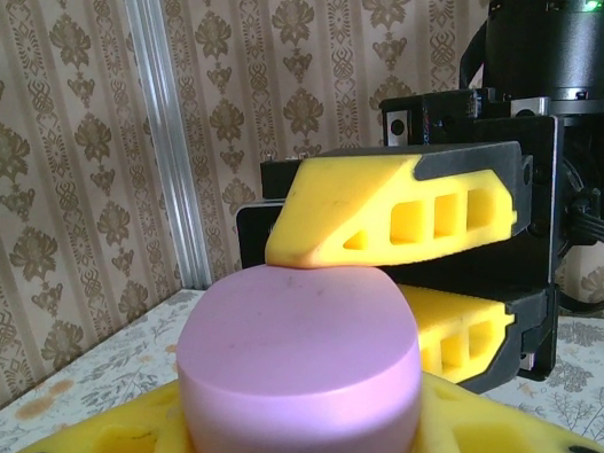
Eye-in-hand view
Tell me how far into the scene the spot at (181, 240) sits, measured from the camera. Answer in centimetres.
Approximately 83.8cm
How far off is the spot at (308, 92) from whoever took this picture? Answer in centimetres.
Approximately 69.1cm
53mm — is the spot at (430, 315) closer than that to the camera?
No
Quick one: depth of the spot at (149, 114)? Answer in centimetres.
Approximately 77.7cm
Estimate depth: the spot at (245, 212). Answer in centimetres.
Approximately 19.9cm
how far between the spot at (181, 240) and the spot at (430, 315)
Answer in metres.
Approximately 0.764m
